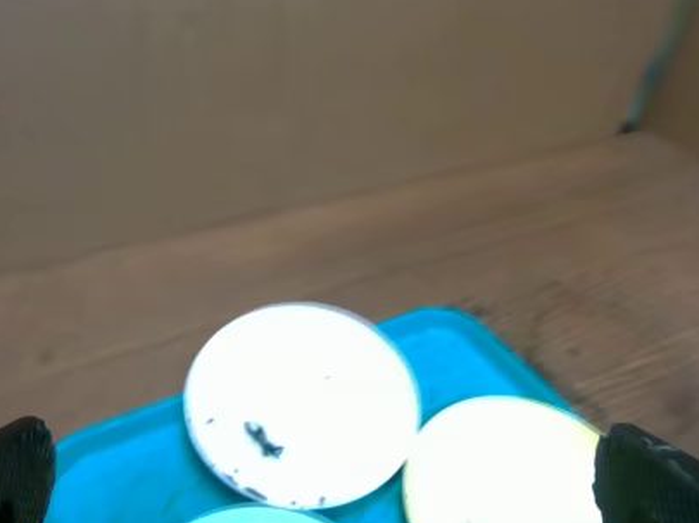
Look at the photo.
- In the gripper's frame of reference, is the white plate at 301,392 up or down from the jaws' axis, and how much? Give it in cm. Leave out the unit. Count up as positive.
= -24.2
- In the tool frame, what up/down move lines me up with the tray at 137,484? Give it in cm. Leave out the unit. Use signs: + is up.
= -26.2
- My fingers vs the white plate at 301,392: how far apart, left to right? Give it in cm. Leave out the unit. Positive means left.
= +1.9
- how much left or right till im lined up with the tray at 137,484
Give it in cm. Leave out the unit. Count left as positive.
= +13.7
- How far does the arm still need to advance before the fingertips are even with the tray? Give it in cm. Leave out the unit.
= 22.1
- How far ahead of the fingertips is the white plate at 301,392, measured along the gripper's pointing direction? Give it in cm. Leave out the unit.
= 29.9
